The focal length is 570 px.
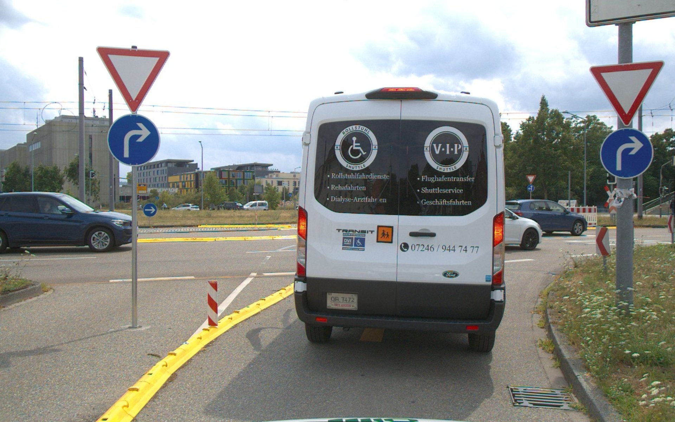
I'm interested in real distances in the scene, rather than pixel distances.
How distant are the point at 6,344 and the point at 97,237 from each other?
1012cm

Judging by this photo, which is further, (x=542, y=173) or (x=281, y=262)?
(x=542, y=173)

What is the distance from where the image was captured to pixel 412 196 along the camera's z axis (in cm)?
508

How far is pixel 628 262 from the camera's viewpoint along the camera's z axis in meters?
11.0

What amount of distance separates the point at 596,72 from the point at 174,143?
5.30 meters

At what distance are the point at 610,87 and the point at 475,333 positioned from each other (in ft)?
12.9

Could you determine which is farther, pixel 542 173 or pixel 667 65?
pixel 542 173

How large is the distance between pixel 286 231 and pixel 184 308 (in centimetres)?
1607

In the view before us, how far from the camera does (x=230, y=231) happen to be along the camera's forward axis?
78.4 ft

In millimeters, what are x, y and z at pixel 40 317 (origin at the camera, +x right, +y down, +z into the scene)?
(-3901, 1348, 7312)

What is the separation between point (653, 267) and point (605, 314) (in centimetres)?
687

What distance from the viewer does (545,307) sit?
7874 mm

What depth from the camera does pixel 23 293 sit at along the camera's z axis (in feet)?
28.1

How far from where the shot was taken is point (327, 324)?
509 centimetres

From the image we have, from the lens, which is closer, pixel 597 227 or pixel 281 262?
pixel 281 262

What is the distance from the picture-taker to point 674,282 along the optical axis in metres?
8.91

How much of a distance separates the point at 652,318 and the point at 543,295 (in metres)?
2.78

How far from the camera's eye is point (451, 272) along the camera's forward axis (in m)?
5.00

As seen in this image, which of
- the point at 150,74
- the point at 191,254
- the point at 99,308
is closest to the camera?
the point at 150,74

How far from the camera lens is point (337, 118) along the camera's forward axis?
17.2ft

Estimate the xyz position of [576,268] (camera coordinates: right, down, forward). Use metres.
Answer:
(4.55, 1.13, 11.09)

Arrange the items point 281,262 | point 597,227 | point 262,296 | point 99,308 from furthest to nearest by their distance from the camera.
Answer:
point 597,227
point 281,262
point 262,296
point 99,308

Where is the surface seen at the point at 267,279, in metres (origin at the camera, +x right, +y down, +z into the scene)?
(-1.46, 1.31, 10.96)
